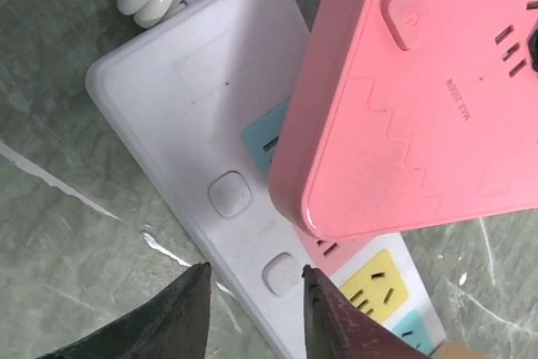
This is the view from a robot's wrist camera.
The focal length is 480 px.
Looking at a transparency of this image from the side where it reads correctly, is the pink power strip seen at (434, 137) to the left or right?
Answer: Right
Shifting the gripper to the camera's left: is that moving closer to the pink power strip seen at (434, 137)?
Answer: No
